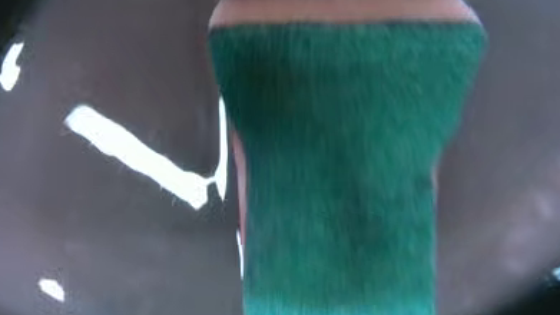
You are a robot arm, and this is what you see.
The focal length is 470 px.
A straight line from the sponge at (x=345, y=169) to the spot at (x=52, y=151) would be 8.6 centimeters long.
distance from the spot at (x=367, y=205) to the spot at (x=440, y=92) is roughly 3.1 centimeters
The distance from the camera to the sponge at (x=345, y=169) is 10.7 centimeters.
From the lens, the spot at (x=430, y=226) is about 11.5 centimeters away.
